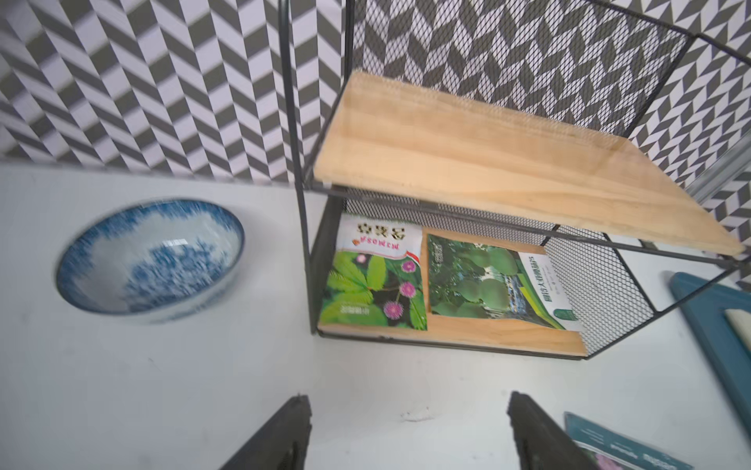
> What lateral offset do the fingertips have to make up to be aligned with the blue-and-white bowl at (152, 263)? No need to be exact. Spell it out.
left by twenty-two centimetres
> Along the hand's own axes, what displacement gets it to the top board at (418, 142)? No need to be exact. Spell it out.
right by two centimetres, up by seven centimetres, forward by thirteen centimetres
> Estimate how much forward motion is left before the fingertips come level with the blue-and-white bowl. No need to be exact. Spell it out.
fifteen centimetres
